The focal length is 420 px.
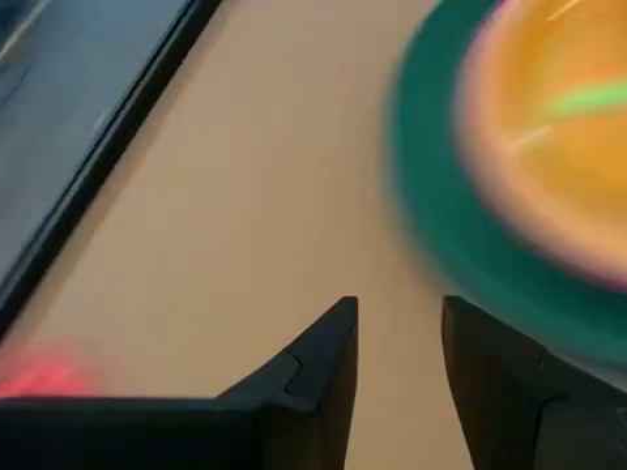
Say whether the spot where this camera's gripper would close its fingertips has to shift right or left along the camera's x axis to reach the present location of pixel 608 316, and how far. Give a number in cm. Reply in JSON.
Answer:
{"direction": "right", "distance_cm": 10.0}

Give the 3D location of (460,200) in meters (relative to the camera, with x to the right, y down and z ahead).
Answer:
(0.079, -0.019, 0.221)

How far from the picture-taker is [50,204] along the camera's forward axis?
1.217 ft

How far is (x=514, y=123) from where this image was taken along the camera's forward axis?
206mm

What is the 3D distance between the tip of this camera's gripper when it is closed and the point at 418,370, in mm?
123

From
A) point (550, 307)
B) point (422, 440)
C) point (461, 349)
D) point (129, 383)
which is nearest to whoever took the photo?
point (461, 349)

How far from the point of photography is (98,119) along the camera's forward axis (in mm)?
402

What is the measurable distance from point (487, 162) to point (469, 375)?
141 mm

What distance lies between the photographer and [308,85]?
32.6 cm

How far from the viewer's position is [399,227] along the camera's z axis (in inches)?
9.81

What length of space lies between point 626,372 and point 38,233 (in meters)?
0.407

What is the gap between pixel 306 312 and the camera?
25.3cm

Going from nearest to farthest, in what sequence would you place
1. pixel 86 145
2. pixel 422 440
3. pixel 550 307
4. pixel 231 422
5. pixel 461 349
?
pixel 231 422, pixel 461 349, pixel 550 307, pixel 422 440, pixel 86 145

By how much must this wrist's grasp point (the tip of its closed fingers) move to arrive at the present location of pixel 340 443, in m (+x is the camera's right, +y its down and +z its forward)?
(-0.017, 0.018, -0.031)

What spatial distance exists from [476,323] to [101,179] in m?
0.363

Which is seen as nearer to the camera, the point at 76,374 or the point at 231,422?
the point at 231,422

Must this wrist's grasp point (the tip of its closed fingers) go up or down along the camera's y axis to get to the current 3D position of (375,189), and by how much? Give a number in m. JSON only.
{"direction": "up", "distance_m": 0.049}

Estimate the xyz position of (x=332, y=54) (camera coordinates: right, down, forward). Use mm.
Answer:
(15, -141, 330)

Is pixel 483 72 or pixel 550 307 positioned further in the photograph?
pixel 483 72

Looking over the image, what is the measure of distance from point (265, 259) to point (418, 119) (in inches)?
5.09

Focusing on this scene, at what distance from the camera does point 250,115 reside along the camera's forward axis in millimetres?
337

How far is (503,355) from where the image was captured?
0.069m

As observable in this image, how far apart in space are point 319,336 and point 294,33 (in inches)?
13.17

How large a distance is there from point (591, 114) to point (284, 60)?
9.22 inches

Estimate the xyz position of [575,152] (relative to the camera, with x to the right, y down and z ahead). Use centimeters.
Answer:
(13.0, -4.1, 19.6)

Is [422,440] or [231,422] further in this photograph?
[422,440]

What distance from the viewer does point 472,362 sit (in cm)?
8.0
